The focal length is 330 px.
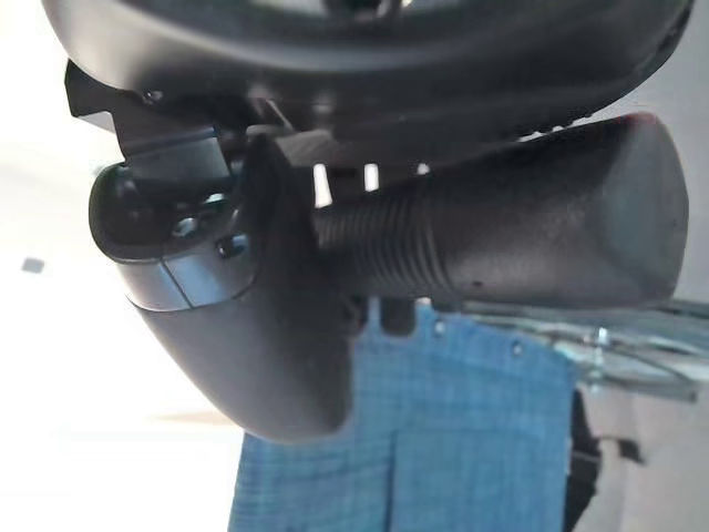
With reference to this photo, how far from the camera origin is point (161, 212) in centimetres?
5.7

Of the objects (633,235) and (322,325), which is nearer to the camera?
(633,235)

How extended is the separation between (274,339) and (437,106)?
48 millimetres

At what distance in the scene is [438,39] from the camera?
40 mm

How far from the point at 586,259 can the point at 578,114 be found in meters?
0.022

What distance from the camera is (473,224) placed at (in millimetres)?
54

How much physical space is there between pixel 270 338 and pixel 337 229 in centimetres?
2.6

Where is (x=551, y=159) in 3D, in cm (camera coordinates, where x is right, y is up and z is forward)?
(3.0, 1.8, 4.9)

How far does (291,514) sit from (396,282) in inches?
5.86

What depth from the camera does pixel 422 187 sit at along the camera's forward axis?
6.0 cm

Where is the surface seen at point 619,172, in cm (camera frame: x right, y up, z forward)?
(3.6, 1.4, 4.5)

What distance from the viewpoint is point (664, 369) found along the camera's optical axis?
16.11 inches

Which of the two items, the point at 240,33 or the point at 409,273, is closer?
the point at 240,33

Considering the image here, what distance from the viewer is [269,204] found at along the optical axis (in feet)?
0.191

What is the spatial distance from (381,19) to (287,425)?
7.8 cm

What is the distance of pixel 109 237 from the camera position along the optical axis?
0.180ft

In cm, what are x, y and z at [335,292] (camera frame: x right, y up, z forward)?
(-0.4, -0.3, 7.4)

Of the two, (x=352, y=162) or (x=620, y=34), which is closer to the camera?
(x=620, y=34)

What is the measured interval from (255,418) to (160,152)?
0.057 m

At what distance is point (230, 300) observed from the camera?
57 mm

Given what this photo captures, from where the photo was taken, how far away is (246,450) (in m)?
0.144
